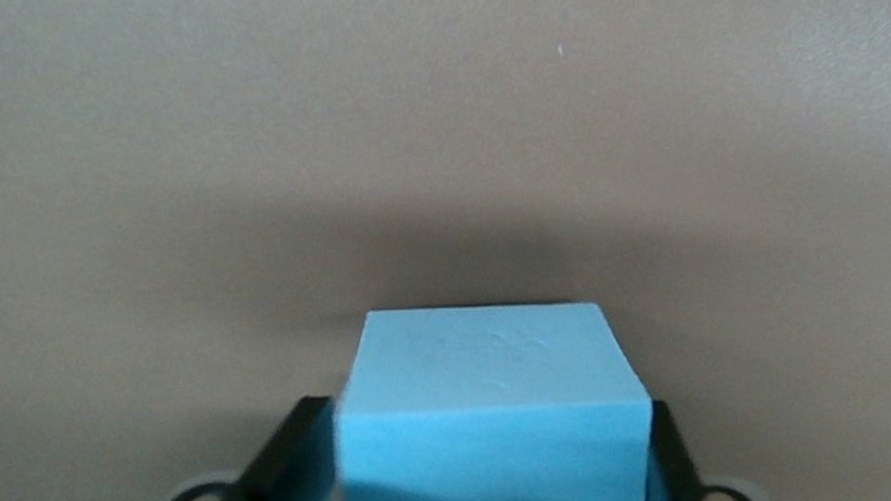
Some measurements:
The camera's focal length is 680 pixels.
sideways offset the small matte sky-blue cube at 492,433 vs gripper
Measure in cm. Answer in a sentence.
The side offset from the fingertips to the small matte sky-blue cube at 492,433 works out to 0.4 centimeters to the right.
